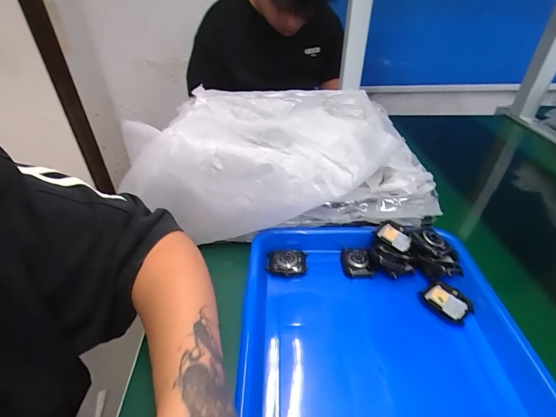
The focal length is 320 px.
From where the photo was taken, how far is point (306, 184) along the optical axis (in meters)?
0.352

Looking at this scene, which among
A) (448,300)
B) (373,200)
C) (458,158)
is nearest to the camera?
(448,300)

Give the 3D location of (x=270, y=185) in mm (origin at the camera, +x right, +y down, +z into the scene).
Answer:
(-8, -26, 357)

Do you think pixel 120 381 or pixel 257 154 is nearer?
pixel 257 154

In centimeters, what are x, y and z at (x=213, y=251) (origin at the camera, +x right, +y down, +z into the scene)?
(-8.1, 5.4, 39.9)

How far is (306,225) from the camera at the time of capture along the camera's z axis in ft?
1.319

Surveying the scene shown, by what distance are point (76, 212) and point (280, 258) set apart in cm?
21.2

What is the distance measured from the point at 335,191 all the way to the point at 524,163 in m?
0.667

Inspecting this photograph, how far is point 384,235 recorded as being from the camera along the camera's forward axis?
38.3 cm

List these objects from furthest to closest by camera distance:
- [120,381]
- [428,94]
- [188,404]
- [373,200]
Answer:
[428,94] > [120,381] > [373,200] > [188,404]

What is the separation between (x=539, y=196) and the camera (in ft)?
2.267

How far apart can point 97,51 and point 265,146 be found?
1.413 m

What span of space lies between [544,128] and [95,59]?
161.1 centimetres

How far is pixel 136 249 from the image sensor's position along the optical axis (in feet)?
0.917

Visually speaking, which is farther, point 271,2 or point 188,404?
point 271,2

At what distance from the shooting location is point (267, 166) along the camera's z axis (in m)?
0.352

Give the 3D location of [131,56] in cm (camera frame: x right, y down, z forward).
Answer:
(-62.9, -65.0, 135.9)

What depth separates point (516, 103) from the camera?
740 mm

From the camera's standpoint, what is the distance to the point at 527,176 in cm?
73.9

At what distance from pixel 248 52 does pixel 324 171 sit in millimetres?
731

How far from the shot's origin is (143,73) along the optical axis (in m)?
1.376

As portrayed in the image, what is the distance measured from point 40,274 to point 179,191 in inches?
6.13

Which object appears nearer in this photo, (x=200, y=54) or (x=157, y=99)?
(x=200, y=54)
